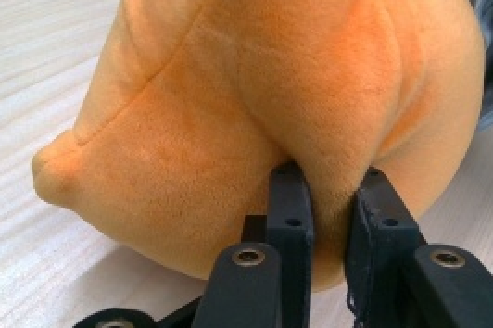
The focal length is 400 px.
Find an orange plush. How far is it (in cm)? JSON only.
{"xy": [299, 58], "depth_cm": 8.4}
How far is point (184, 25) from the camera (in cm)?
9.1
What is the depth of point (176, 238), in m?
0.10
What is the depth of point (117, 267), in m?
0.15
